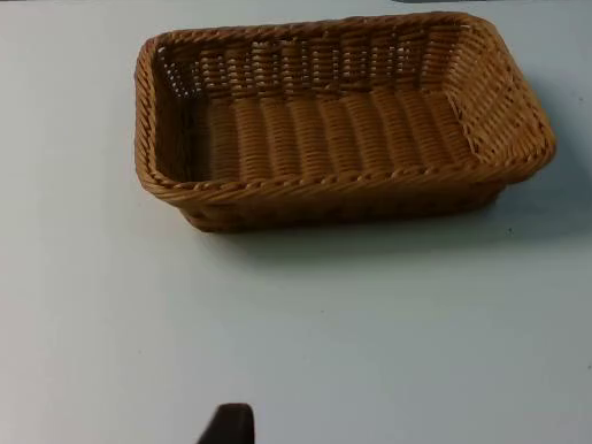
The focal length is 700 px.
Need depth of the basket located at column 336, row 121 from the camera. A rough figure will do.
About 61 centimetres.
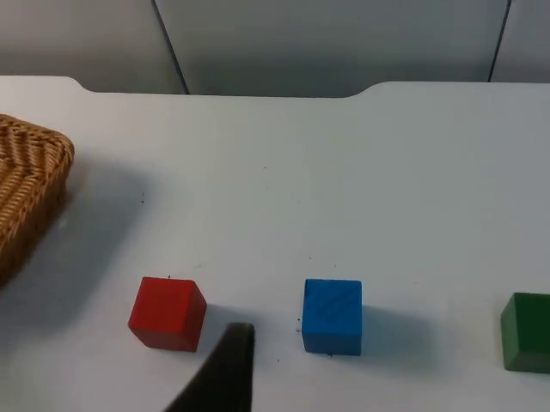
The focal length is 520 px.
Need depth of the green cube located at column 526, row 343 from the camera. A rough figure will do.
About 40 centimetres.
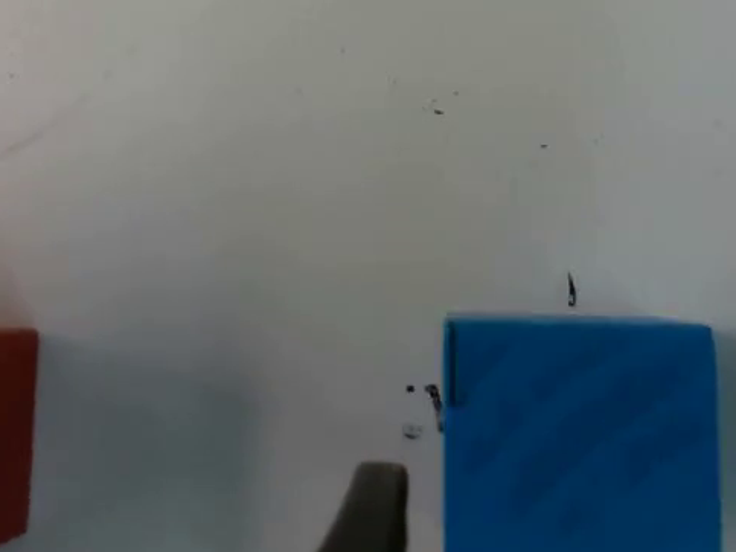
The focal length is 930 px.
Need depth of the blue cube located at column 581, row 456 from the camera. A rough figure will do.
About 17 centimetres.
